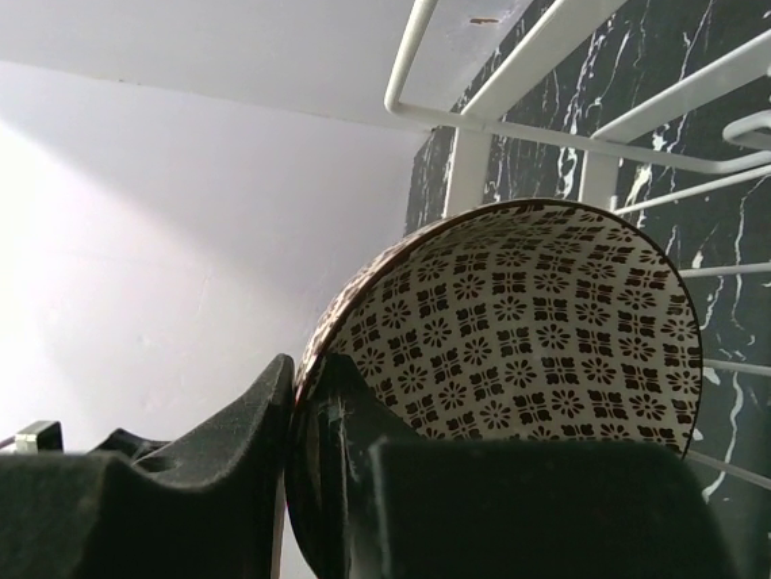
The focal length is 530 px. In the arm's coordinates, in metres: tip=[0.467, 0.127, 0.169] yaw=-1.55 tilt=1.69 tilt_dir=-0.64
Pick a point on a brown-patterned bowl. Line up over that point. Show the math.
Brown-patterned bowl: pixel (525, 318)
Spot straight below the gripper: (687, 430)
Gap right in the image ≈ 0.020 m (measured parallel to the ground, though from here the point appears left of the landing spot)
Gap up in the image ≈ 0.026 m
Image right, in the arm's axes = (cos(yaw), sin(yaw)) = (cos(-1.55), sin(-1.55)) = (0.021, -1.000)
Image up, in the arm's axes = (-sin(yaw), cos(yaw)) = (1.000, 0.021)
Move = gap right × image right + gap up × image up = 0.020 × (0.021, -1.000) + 0.026 × (1.000, 0.021) = (0.026, -0.019) m
Target = tip + move = (0.467, 0.127) + (0.026, -0.019) = (0.493, 0.108) m
Distance to move = √(0.026² + (-0.019)²) = 0.032 m
Already lined up (within 0.02 m)? 0.032 ≥ 0.02, so no
